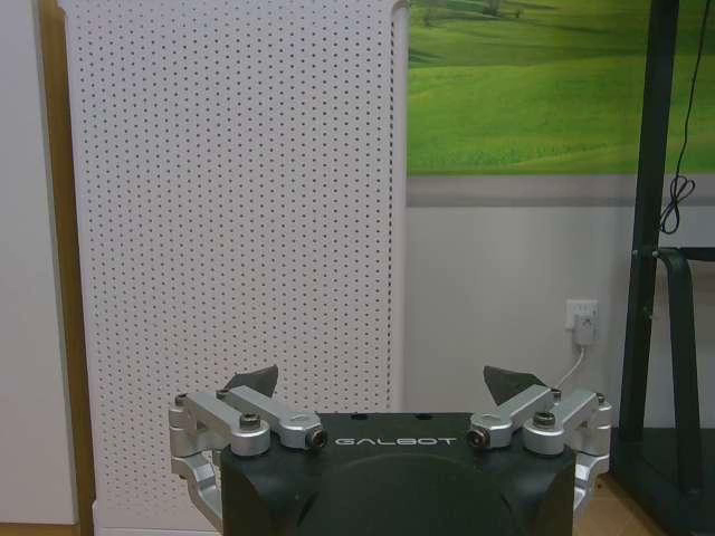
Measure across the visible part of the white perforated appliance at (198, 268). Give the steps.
Actual span ≈ 54.5 cm
Edges: (82, 268), (402, 268)
Apparent span = 402 - 82 = 320 px
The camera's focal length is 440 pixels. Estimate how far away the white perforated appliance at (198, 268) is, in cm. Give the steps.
Depth = focal length · actual span / apparent span = 440 · 54.5 / 320 = 74.9 cm
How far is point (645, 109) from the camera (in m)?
1.04
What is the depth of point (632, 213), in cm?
118.6
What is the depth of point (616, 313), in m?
1.22
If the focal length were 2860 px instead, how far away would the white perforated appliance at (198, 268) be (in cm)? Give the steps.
Depth = focal length · actual span / apparent span = 2860 · 54.5 / 320 = 487.1 cm
